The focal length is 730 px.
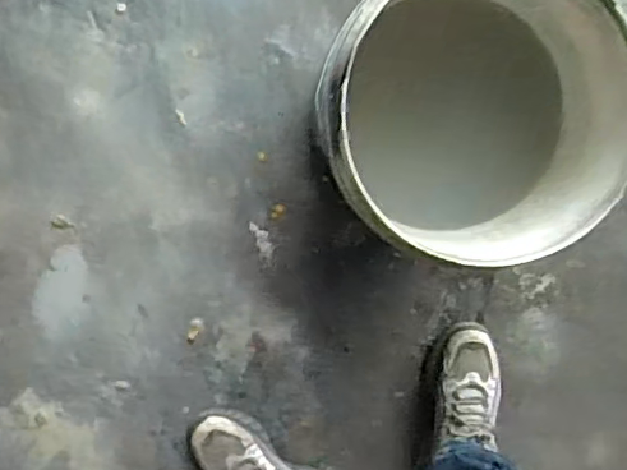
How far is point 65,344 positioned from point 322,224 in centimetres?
41.2

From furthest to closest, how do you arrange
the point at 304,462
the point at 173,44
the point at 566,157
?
the point at 304,462 > the point at 173,44 > the point at 566,157

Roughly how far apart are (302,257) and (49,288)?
1.208 ft

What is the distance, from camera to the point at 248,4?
1.02 metres

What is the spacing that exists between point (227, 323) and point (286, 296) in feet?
0.31

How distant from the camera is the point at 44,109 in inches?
39.62

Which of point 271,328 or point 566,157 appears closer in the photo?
point 566,157

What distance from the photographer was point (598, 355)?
122.2cm

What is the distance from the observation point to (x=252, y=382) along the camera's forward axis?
1.10 metres

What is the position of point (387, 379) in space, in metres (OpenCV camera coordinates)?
(0.114, 0.223, 1.145)

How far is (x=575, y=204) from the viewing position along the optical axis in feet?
2.63

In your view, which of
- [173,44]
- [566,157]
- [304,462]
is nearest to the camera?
[566,157]

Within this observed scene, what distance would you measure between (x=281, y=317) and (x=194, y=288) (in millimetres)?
135

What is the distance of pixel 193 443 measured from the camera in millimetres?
1075

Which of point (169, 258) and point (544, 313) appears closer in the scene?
point (169, 258)

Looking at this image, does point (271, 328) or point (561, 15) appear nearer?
point (561, 15)

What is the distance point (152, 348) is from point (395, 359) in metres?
0.37

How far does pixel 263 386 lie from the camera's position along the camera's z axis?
1102mm

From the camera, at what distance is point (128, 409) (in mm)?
1065

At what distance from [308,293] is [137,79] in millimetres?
393

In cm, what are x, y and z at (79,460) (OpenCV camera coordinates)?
(-34.6, 33.4, 107.7)

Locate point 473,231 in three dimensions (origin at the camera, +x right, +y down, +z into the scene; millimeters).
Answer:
(192, -4, 900)

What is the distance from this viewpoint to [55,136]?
1.01m
